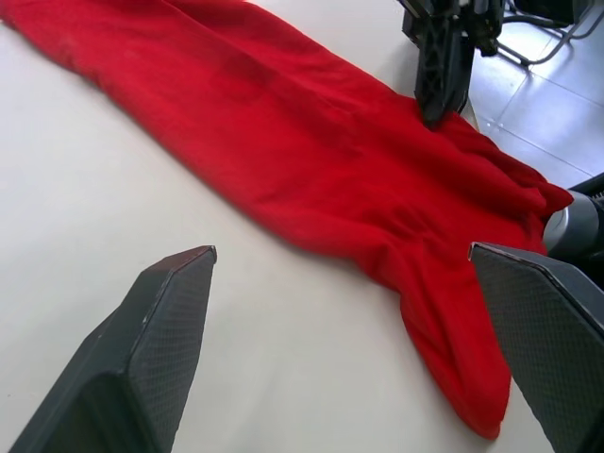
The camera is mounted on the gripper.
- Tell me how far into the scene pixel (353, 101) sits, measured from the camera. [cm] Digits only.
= 27.5
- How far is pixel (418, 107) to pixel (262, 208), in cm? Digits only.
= 15.4
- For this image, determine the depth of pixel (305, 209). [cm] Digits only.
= 21.3
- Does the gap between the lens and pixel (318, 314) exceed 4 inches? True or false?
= true
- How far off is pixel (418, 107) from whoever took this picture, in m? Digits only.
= 0.281
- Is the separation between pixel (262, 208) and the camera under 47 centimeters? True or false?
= true
